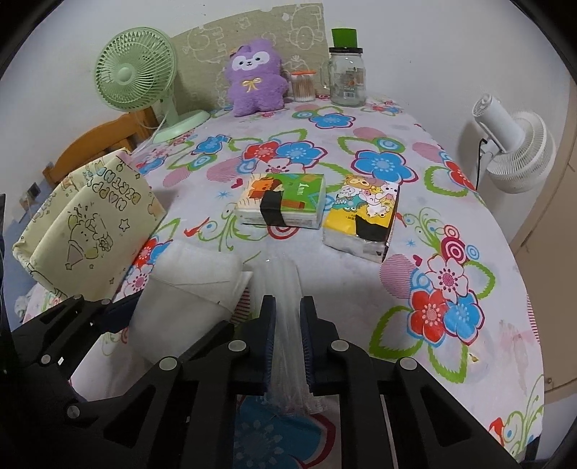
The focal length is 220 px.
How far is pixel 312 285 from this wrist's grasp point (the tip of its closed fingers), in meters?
0.03

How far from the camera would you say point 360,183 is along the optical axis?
0.18 m

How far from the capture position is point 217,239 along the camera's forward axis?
198mm

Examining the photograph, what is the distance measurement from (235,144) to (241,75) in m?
0.22

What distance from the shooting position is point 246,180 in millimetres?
252

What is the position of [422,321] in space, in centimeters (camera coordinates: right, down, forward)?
(9.1, 5.0, 12.4)

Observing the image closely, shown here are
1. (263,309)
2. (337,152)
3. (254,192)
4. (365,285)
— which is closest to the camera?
(263,309)

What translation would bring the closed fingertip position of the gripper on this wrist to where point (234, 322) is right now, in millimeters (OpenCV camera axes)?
(-36, 14, 13)

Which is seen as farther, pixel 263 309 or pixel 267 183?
pixel 267 183

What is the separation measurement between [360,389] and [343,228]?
0.377ft

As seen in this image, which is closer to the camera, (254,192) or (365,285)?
(365,285)

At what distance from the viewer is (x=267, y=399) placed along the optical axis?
0.11 m

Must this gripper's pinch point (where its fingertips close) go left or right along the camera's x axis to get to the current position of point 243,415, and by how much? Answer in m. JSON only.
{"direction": "left", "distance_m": 0.027}

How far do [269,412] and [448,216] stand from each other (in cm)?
22.4

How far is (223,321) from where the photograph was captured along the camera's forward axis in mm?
122

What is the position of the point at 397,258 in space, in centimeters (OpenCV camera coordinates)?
(8.6, 0.8, 15.8)

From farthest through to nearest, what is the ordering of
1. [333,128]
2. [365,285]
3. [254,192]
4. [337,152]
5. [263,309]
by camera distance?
[333,128] > [337,152] > [254,192] > [365,285] > [263,309]

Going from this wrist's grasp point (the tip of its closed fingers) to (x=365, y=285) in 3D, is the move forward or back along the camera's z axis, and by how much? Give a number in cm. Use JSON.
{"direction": "forward", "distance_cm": 1.9}

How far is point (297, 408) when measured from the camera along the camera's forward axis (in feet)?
0.34

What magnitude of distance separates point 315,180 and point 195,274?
0.411 feet

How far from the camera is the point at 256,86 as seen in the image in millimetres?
390

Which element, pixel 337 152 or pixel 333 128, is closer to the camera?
pixel 337 152

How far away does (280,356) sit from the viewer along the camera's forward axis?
0.409 ft

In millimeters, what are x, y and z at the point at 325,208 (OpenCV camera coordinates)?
(36, -36, 202)

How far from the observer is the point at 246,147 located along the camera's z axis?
315 mm

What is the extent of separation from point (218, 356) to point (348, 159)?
255mm

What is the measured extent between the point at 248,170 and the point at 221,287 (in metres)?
0.18
